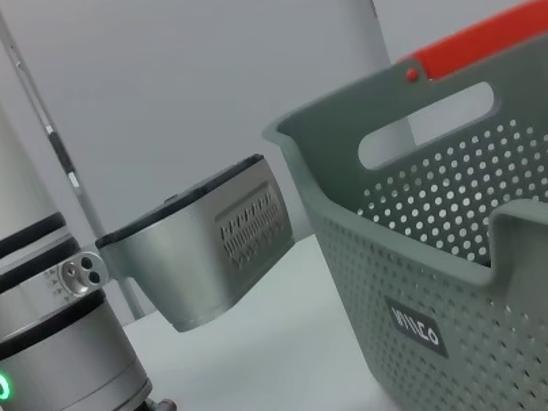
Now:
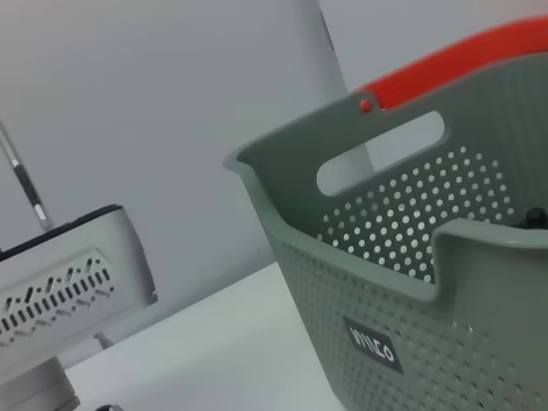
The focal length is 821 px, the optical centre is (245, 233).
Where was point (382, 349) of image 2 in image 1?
[427, 331]
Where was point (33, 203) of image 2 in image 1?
[67, 171]
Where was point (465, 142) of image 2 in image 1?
[516, 114]
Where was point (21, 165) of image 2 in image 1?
[55, 132]
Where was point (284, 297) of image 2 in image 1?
[321, 272]
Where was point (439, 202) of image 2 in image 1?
[486, 177]
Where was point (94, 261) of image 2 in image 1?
moved
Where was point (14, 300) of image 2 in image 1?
moved
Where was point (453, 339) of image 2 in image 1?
[505, 325]
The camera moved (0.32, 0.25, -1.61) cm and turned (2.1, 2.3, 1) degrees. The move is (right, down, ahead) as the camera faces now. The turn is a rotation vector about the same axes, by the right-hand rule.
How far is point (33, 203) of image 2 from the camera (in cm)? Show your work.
In image 1: (67, 171)
Lens distortion: small
With the camera's turn undone = (67, 171) rotated by (-2.1, -2.3, -1) degrees = (32, 204)
Shift in x = 32 - 33 = -1 px, too small to triangulate
Depth ~ 80.3 cm
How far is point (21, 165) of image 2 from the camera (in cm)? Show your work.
In image 1: (55, 132)
Lens distortion: small
With the camera's turn undone = (55, 132) rotated by (-2.1, -2.3, -1) degrees = (19, 165)
Shift in x = 19 - 21 = -2 px, too small to triangulate
Depth ~ 79.1 cm
